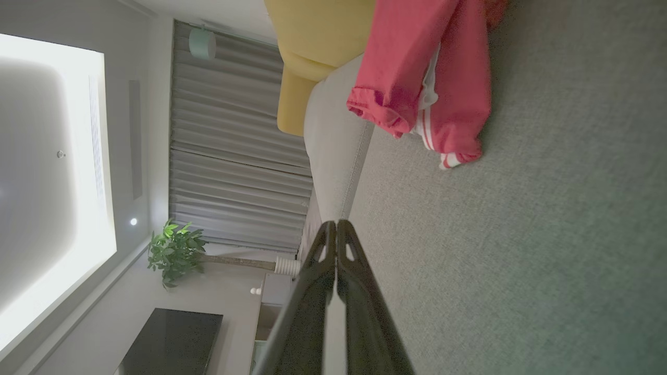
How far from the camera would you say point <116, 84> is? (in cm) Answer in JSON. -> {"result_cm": 263}
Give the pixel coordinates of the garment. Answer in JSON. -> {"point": [416, 68]}
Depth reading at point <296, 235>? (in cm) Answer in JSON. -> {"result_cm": 425}
